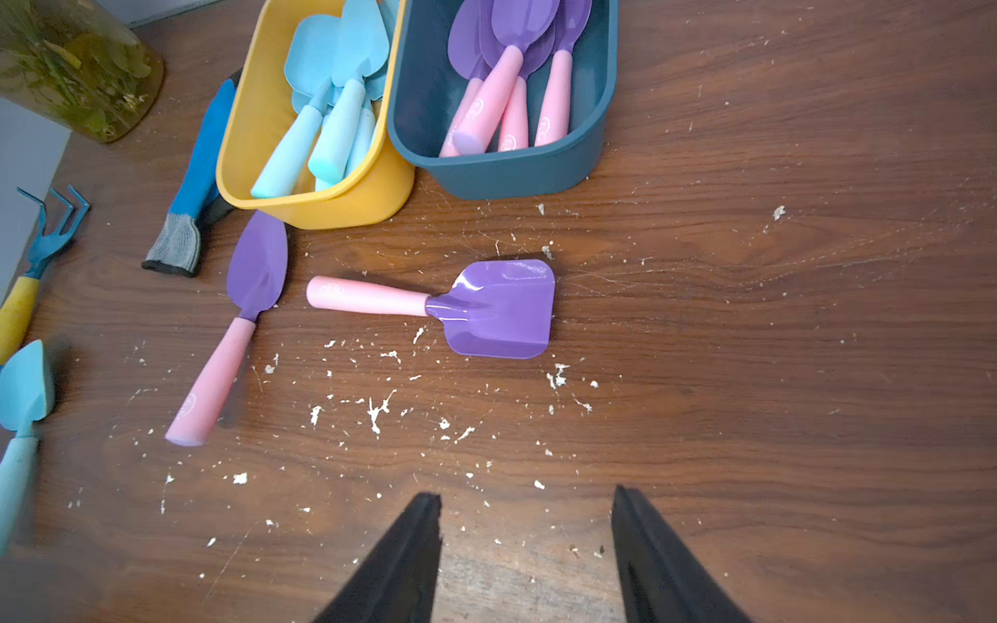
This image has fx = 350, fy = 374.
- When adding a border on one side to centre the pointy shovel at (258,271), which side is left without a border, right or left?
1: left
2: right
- 2
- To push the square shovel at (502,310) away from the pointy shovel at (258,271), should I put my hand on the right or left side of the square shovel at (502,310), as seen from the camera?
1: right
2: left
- 2
